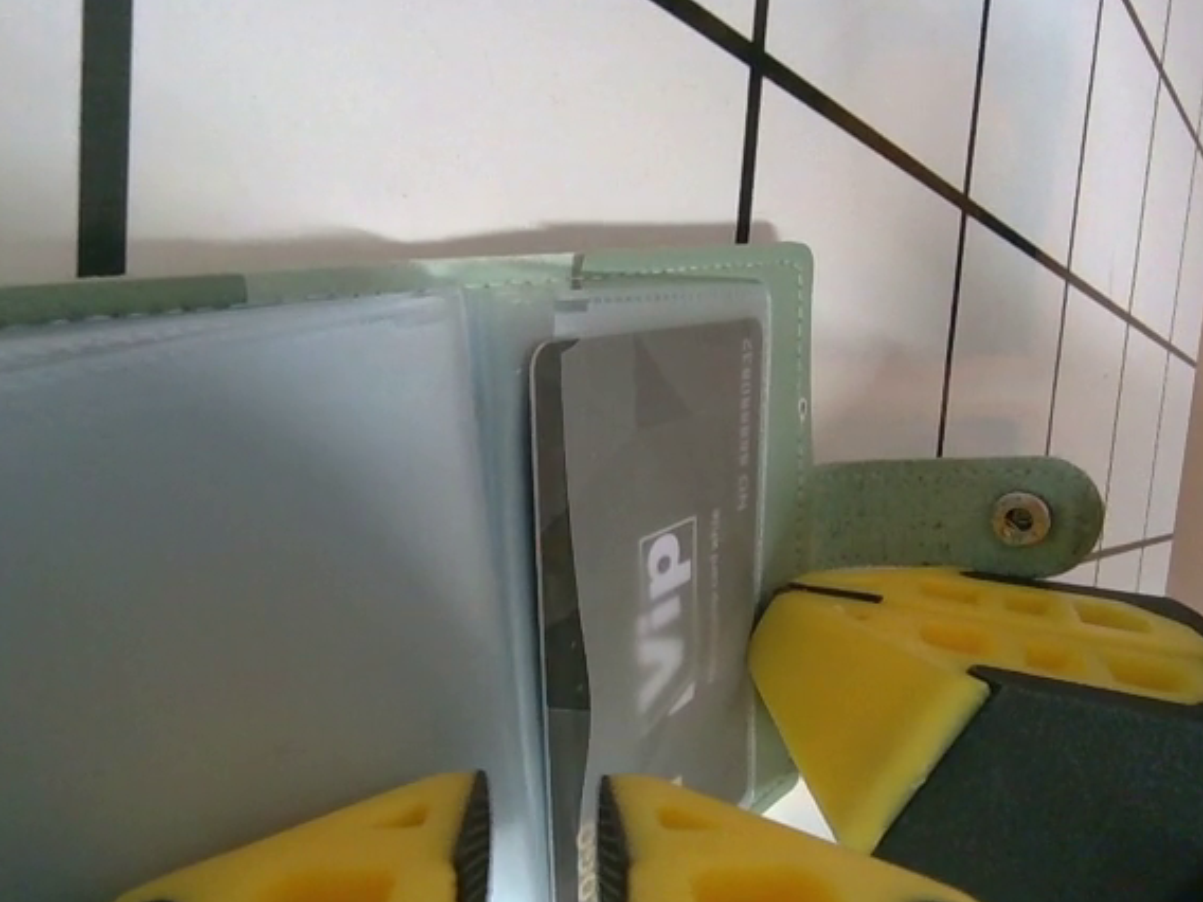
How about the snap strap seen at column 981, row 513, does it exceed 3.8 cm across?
No.
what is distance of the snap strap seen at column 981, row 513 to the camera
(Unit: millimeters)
Around 148 mm.
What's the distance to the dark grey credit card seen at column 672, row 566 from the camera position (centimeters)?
Around 12.1 cm.
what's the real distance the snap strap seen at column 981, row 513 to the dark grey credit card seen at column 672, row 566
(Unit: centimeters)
Around 6.5 cm.
